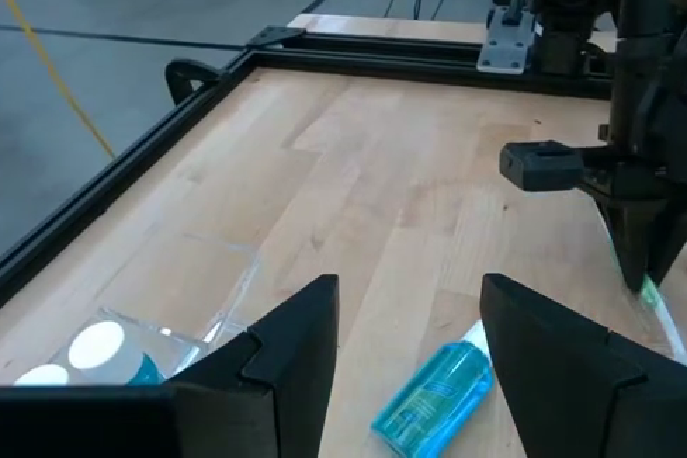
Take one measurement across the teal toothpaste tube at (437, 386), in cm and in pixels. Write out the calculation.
True size ~ 3.5 cm
Endpoints: (419, 370), (470, 416)
Size in pixels = sqrt((470 - 419)**2 + (416 - 370)**2) = 69 px
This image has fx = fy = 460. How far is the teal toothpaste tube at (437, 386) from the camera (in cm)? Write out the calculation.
Distance = focal length * true size / size in pixels = 460 * 3.5 / 69 = 23.3 cm
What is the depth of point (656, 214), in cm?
26.4
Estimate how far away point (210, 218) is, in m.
0.38
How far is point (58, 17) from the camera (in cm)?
323.2
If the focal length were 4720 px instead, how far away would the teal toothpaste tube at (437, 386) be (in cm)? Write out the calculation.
Distance = focal length * true size / size in pixels = 4720 * 3.5 / 69 = 239.4 cm
